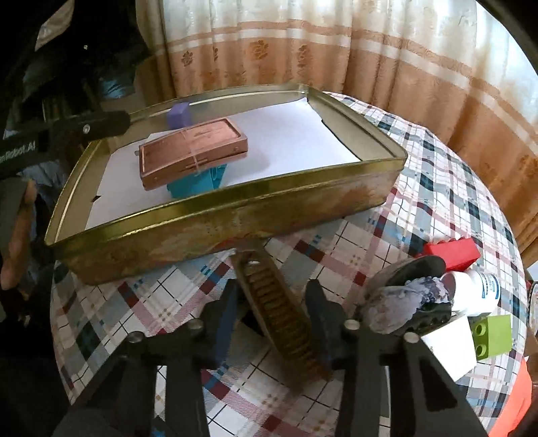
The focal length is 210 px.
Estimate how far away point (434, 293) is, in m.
0.088
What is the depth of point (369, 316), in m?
0.091
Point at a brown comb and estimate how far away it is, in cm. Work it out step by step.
Pixel: (282, 320)
Edge pixels: (259, 325), (299, 305)
Size in pixels = sqrt((299 - 259)^2 + (325 - 305)^2) = 45 px
Physical size: about 2.4 cm
Depth = focal length * physical size / size in pixels = 210 * 2.4 / 45 = 11.2 cm
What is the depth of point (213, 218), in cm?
10.8
